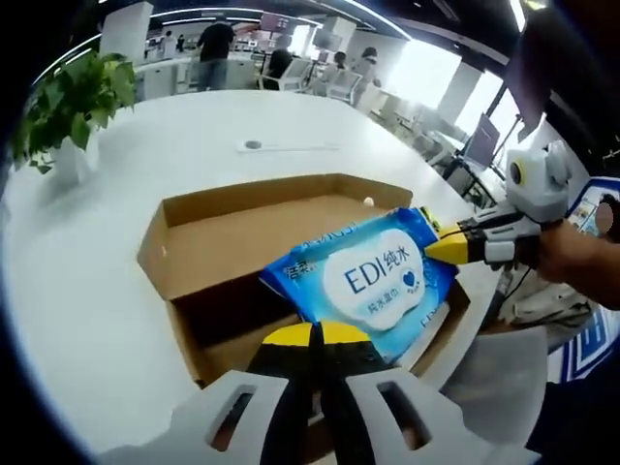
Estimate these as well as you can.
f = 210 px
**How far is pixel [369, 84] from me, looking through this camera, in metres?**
2.925

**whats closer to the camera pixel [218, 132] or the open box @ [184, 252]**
open box @ [184, 252]

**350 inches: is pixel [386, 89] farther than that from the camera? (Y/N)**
N

